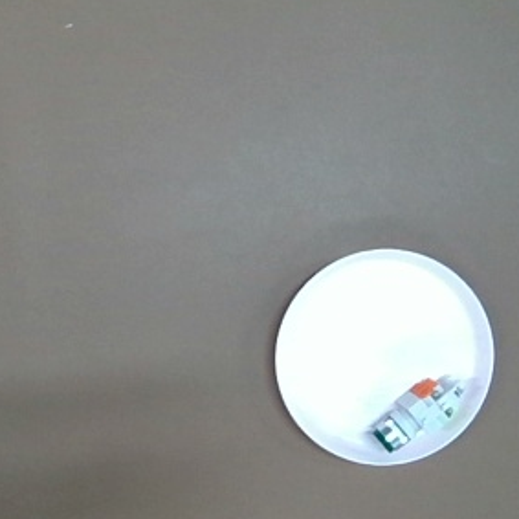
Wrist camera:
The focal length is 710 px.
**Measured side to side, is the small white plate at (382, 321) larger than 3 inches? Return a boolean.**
True

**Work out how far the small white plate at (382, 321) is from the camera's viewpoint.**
The small white plate at (382, 321) sits about 614 millimeters away.

